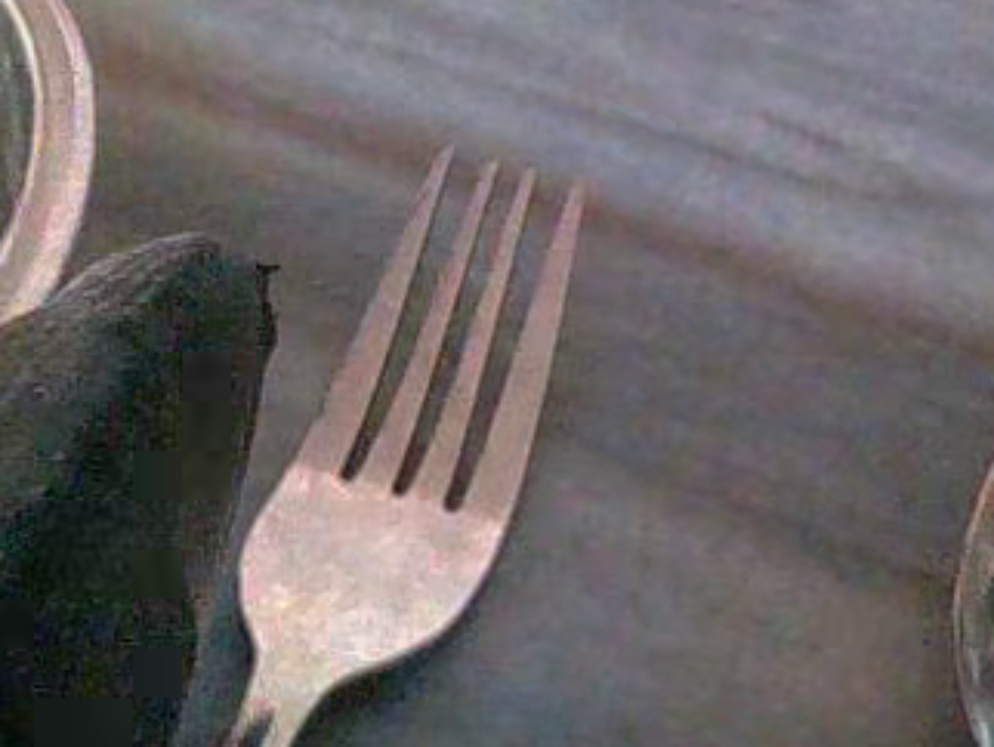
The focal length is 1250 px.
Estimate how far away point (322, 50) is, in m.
0.193
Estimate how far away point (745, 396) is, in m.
0.145
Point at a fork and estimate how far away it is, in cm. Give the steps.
Position in the image: (368, 560)
Edge pixels: (245, 541), (438, 637)
Size in the image = √((438 − 245)² + (637 − 541)²) = 216 px
Real size ≈ 2.2 cm
Depth = focal length × real size ÷ size in the image = 1250 × 2.2 ÷ 216 = 12.7 cm
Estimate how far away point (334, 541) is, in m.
0.123
